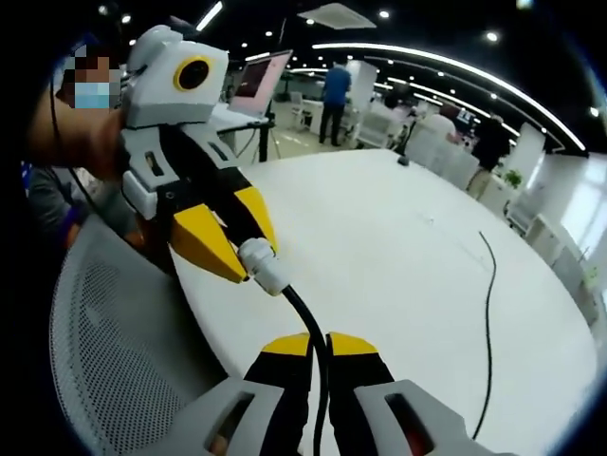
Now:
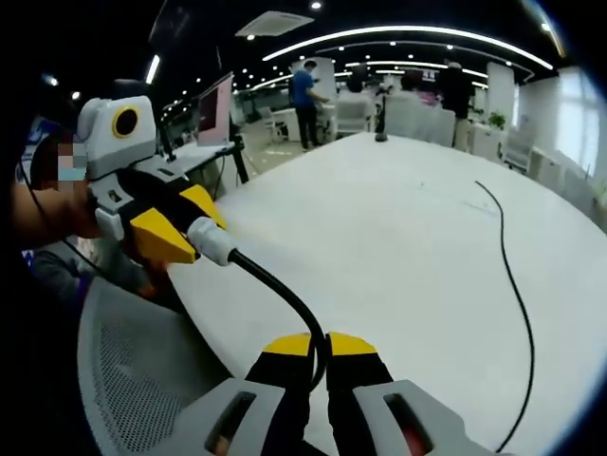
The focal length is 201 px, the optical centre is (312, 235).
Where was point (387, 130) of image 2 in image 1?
[409, 155]
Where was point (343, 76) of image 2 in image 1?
[382, 88]
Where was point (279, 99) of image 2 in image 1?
[312, 89]
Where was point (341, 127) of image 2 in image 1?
[362, 136]
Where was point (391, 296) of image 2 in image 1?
[384, 316]
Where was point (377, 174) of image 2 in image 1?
[393, 196]
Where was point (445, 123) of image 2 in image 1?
[466, 166]
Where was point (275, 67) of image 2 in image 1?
[320, 58]
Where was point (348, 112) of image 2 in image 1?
[374, 124]
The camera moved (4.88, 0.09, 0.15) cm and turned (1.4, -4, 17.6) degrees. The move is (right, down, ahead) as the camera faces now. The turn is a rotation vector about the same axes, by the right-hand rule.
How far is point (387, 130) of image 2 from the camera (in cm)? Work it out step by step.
Match in image 1: (409, 155)
Lens distortion: too large to triangulate
Estimated depth ≈ 107.5 cm
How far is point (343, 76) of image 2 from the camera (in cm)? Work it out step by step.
Match in image 1: (382, 88)
Lens distortion: too large to triangulate
Estimated depth ≈ 435.7 cm
